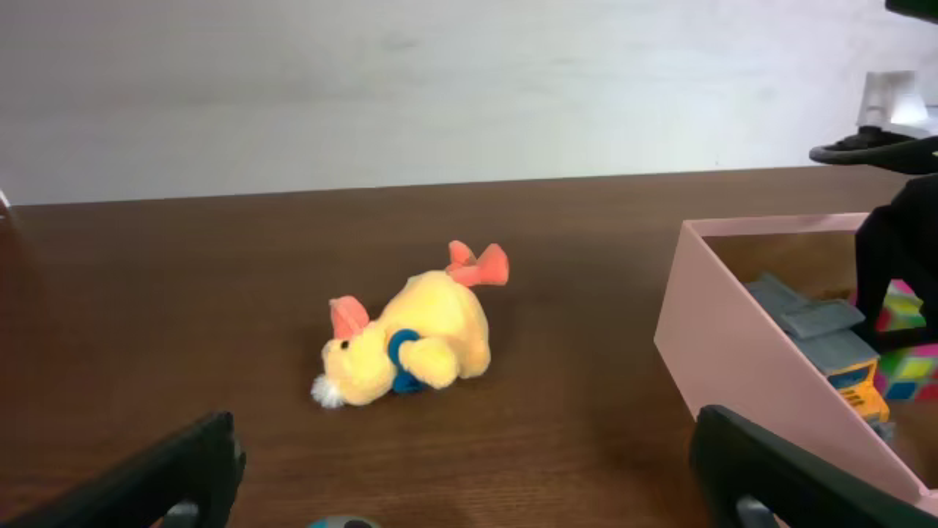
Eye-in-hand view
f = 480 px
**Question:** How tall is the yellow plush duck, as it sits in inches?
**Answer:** 2.6

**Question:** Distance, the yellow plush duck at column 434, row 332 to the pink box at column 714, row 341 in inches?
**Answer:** 6.6

